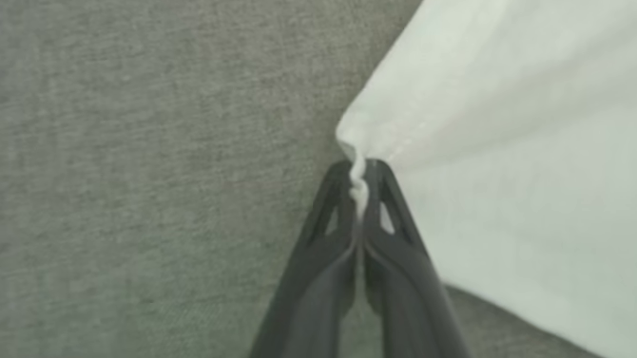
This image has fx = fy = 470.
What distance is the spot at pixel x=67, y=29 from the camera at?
0.112 meters
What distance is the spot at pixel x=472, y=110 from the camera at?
0.110 meters
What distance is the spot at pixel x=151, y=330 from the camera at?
0.109 meters
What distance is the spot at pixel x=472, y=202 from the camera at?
0.111 meters
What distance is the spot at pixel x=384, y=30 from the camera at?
0.112 meters
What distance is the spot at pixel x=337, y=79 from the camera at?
0.111 meters
